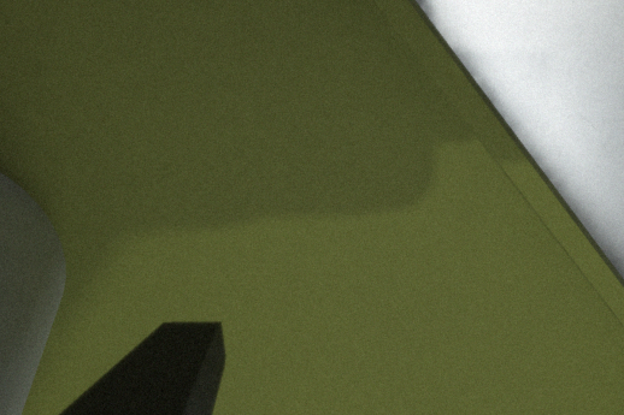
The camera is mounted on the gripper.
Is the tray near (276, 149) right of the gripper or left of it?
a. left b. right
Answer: a.
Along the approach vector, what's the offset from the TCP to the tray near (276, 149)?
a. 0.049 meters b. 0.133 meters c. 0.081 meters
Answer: c.
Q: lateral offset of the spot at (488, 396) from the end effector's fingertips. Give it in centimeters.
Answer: 1.9 centimeters right.
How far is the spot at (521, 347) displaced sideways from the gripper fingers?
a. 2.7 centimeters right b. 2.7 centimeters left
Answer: a.
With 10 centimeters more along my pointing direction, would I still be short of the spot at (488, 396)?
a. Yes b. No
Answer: b.
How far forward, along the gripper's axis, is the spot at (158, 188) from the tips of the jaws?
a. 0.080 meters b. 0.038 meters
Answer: a.
